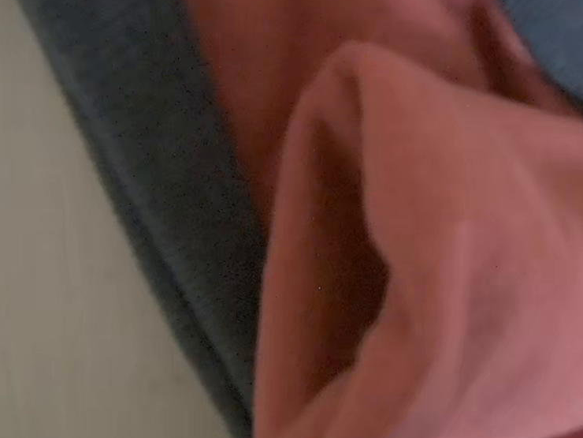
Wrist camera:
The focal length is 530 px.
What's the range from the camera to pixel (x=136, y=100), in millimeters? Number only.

73

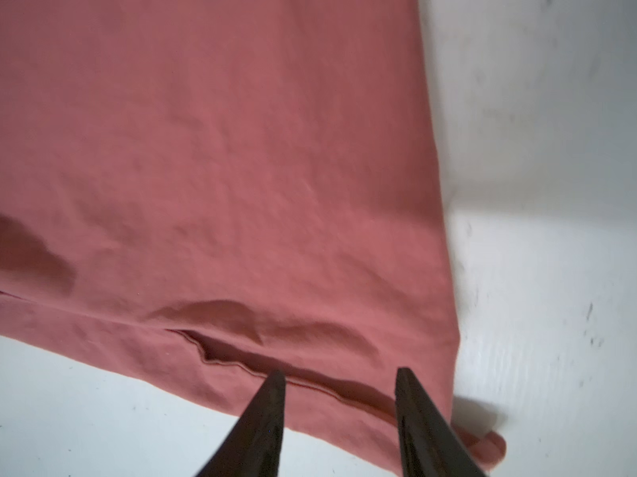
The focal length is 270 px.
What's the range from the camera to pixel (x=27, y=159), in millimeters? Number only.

207

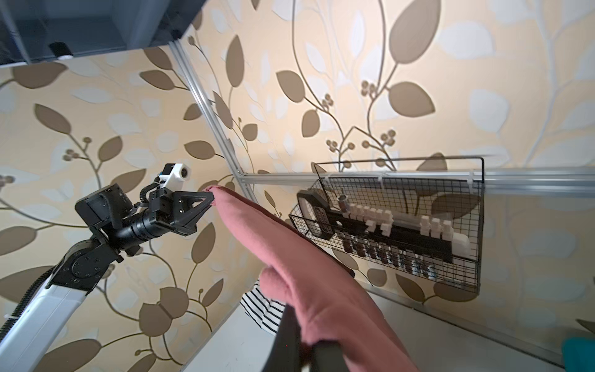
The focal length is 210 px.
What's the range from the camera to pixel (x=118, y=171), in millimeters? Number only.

658

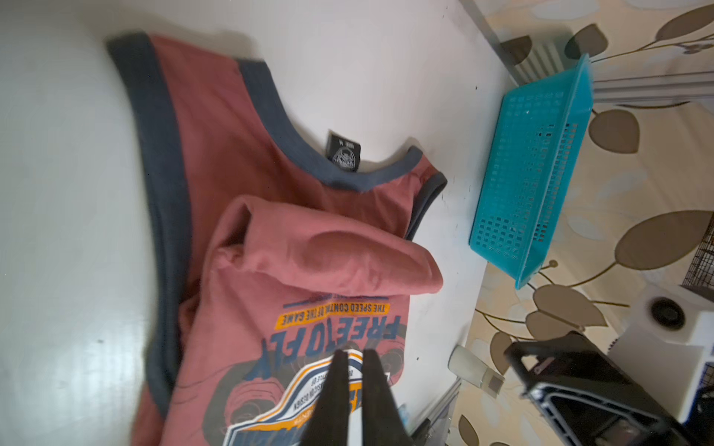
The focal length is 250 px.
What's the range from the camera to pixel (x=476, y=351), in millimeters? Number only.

726

